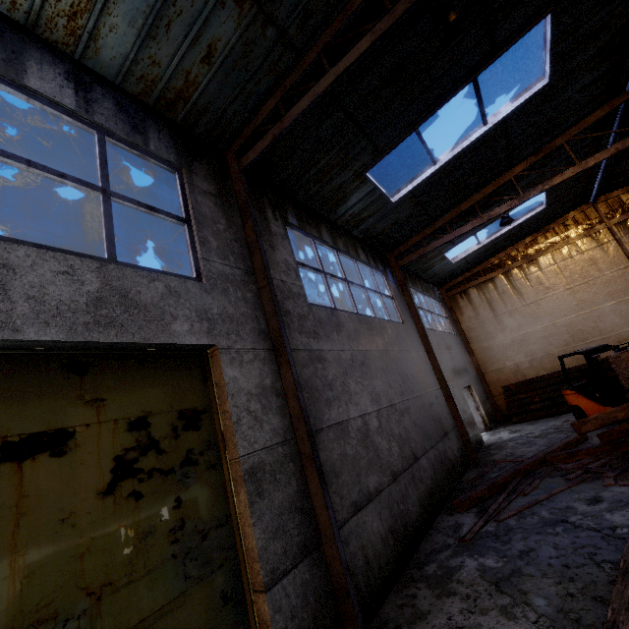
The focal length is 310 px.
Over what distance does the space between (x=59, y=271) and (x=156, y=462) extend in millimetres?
2062

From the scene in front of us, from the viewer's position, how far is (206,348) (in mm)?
4098

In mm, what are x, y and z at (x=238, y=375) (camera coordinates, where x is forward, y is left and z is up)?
(4129, 1000, -806)

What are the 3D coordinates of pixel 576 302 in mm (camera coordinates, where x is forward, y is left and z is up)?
(15383, -12811, 601)

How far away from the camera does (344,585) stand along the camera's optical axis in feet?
12.6

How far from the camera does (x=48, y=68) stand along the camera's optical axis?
149 inches

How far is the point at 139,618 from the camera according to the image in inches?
101

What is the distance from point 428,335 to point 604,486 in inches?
280

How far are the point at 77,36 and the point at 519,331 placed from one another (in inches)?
758

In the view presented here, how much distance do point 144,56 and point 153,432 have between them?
5.03m

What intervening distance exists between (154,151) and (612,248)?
19.3 metres

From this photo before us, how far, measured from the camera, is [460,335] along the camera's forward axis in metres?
18.1

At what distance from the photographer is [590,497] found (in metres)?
5.75

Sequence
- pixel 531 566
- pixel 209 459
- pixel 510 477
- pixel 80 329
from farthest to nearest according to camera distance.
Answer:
1. pixel 510 477
2. pixel 531 566
3. pixel 209 459
4. pixel 80 329

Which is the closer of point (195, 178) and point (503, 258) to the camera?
point (195, 178)

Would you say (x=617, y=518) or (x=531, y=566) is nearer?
(x=531, y=566)

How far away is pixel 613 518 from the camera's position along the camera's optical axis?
490 centimetres

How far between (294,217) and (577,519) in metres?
7.73

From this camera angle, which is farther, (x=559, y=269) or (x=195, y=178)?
(x=559, y=269)

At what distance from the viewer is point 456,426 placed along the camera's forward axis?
34.6ft

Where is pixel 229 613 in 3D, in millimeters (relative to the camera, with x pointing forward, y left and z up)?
(3102, 838, -2951)

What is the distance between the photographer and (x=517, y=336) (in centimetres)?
1664

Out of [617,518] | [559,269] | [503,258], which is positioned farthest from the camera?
[503,258]
